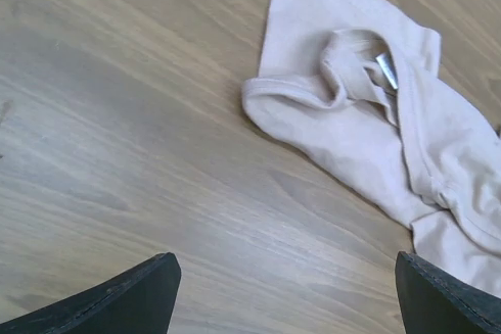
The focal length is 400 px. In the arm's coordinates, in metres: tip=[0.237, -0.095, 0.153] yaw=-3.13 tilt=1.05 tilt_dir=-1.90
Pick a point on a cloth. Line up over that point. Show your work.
Cloth: pixel (491, 218)
Going straight down, the gripper lands at: (185, 255)
Offset right in the picture ≈ 0.283 m
Offset up in the picture ≈ 0.033 m
Picture right, in the arm's axes = (cos(yaw), sin(yaw)) = (cos(-3.13), sin(-3.13)) = (-1.000, -0.012)
Picture up, in the arm's axes = (-sin(yaw), cos(yaw)) = (0.012, -1.000)
Move = offset right × picture right + offset up × picture up = 0.283 × (-1.000, -0.012) + 0.033 × (0.012, -1.000) = (-0.283, -0.036) m
Target = tip + move = (0.237, -0.095) + (-0.283, -0.036) = (-0.046, -0.131) m
Length of the move = √((-0.283)² + (-0.036)²) = 0.285 m
Lined up to begin with (within 0.02 m)? 0.285 ≥ 0.02, so no
